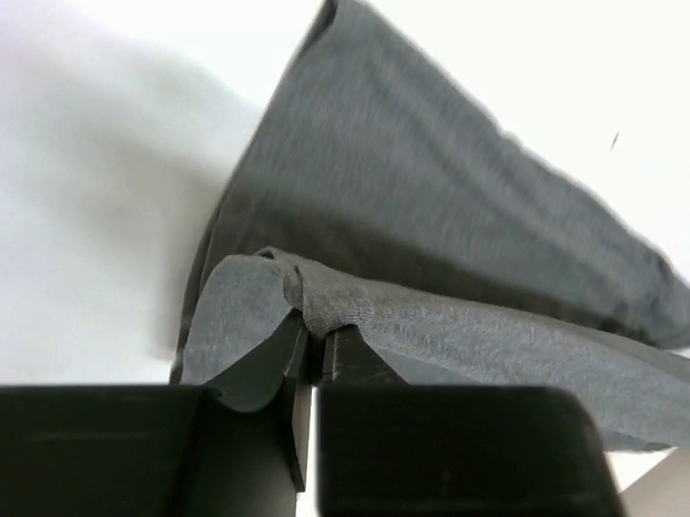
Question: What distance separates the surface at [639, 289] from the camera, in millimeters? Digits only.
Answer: 418

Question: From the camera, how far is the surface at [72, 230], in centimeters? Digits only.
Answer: 24

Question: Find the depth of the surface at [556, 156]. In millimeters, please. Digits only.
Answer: 312

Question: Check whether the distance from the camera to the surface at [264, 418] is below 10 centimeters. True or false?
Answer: true

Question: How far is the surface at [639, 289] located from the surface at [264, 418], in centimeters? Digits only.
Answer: 46

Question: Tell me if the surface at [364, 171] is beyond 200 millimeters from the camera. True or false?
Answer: true

